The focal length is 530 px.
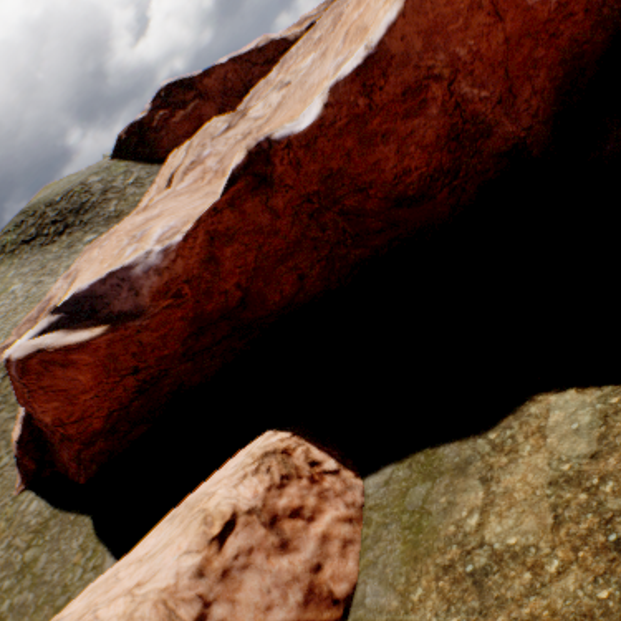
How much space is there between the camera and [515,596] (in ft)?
31.4

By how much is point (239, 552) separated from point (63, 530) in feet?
36.6

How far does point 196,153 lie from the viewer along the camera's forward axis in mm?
27963

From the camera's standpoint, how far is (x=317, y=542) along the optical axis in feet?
41.6

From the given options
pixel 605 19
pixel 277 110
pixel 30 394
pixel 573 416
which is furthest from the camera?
pixel 277 110

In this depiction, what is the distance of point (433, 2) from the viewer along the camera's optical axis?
56.5 ft

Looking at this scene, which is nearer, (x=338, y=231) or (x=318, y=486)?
(x=318, y=486)

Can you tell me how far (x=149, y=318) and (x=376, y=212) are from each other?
8.96 meters

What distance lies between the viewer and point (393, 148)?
60.2 ft

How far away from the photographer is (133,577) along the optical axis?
12999 mm

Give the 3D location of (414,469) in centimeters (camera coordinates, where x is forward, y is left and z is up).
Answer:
(1352, -282, -429)

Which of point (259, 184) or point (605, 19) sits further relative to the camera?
point (605, 19)

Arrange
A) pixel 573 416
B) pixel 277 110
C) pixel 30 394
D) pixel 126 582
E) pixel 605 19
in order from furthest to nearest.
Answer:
pixel 277 110 → pixel 605 19 → pixel 30 394 → pixel 126 582 → pixel 573 416

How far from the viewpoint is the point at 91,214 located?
5612cm

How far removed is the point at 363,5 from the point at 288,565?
65.0ft

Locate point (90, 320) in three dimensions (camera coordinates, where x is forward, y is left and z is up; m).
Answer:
(20.21, 7.52, -0.55)

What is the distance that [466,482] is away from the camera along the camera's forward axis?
12.3 metres

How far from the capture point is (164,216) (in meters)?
22.1

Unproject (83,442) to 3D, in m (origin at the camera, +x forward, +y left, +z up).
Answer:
(21.67, 8.61, -5.32)

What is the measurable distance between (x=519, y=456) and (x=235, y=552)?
7.22 meters

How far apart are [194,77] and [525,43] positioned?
48.8 meters

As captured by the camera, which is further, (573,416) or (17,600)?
(17,600)

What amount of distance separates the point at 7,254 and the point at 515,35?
55.8 m
